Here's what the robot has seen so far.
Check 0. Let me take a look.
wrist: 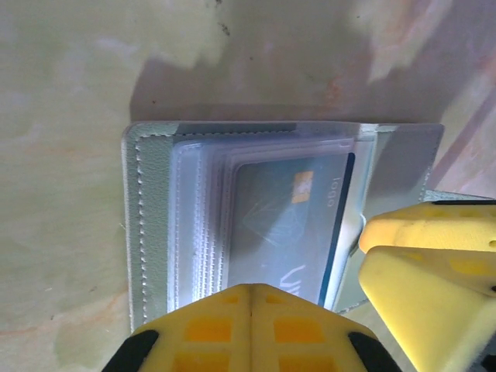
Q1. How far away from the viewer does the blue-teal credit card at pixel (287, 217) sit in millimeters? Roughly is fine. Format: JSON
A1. {"result_mm": 110}

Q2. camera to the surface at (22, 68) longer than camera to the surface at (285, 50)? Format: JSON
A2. {"result": false}

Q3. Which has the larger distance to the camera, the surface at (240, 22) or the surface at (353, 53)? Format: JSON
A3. {"result": "surface at (353, 53)"}

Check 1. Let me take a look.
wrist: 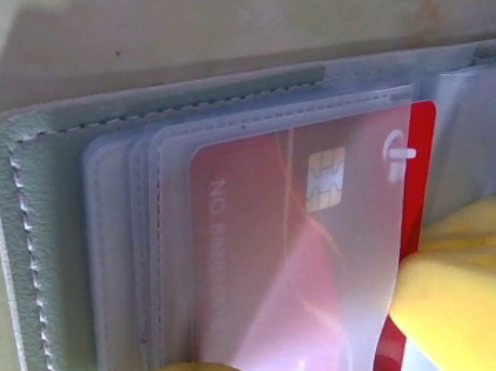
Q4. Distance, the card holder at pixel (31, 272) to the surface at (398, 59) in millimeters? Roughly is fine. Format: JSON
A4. {"result_mm": 80}

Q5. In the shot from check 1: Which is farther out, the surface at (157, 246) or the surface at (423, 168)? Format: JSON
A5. {"result": "surface at (423, 168)"}

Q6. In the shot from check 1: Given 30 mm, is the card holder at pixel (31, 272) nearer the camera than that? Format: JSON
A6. {"result": false}

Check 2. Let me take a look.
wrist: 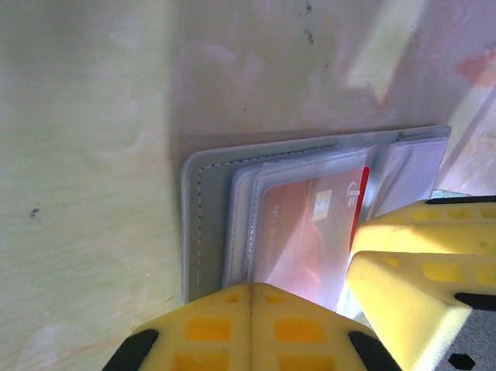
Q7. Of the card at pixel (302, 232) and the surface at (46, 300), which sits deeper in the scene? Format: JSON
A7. {"result": "card at pixel (302, 232)"}

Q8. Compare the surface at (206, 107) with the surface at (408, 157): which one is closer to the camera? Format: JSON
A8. {"result": "surface at (206, 107)"}

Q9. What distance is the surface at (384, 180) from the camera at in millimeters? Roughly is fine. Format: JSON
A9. {"result_mm": 132}

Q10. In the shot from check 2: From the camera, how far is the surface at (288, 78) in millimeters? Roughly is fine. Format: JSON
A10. {"result_mm": 85}

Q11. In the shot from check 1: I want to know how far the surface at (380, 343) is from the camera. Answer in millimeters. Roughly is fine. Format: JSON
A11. {"result_mm": 127}

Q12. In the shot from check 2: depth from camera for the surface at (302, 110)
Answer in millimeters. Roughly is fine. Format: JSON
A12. {"result_mm": 93}

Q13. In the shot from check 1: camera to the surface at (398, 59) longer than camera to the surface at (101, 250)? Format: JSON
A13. {"result": true}

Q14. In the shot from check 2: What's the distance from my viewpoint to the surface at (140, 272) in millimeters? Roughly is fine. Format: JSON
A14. {"result_mm": 77}

